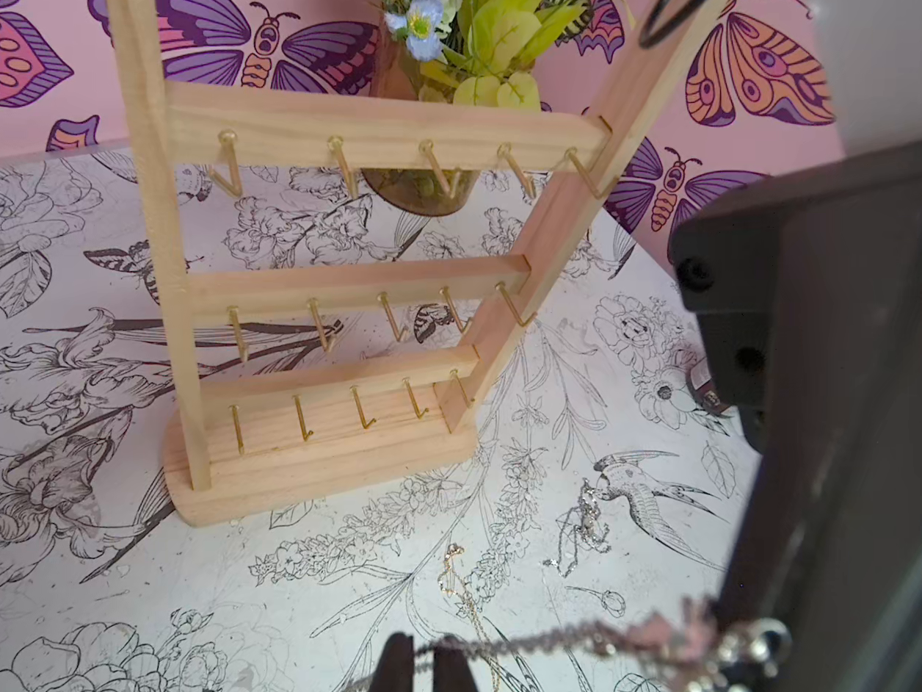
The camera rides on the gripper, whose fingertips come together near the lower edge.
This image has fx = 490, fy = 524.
Query: The gripper needs to line up with the light wooden ladder-like rack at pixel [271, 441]; what side-to-side move does that take?
Result: Left: 10 centimeters
